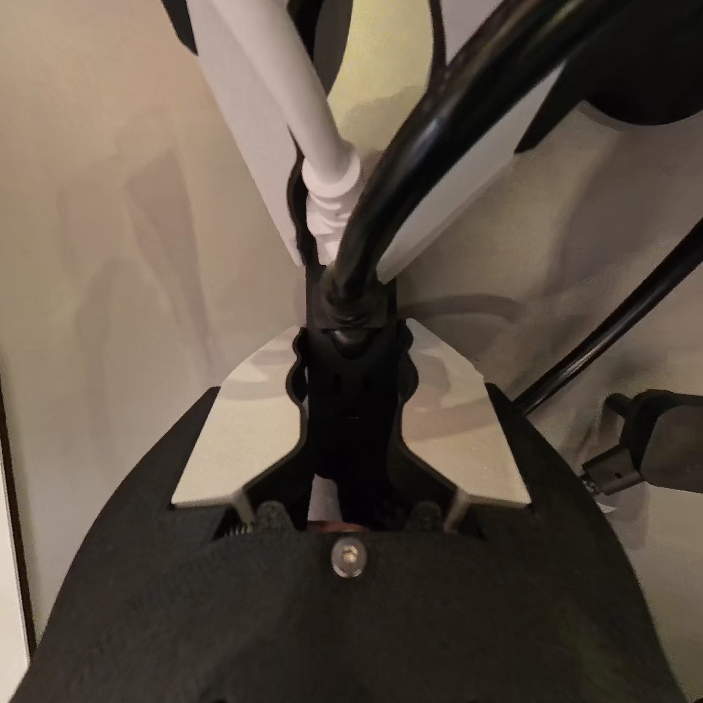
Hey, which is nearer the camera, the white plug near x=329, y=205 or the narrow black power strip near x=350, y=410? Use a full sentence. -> Between the white plug near x=329, y=205 and the narrow black power strip near x=350, y=410, the lens is nearest to the white plug.
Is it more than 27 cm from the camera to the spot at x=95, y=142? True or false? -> False.
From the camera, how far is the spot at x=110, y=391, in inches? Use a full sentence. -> The spot at x=110, y=391 lies at roughly 5.9 in from the camera.
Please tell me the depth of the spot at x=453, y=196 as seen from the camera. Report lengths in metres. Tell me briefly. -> The depth of the spot at x=453, y=196 is 0.073 m.
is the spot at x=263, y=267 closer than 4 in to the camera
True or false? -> False.
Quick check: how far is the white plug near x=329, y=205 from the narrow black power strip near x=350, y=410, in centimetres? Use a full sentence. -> A string stretched from the white plug near x=329, y=205 to the narrow black power strip near x=350, y=410 would measure 7.7 cm.
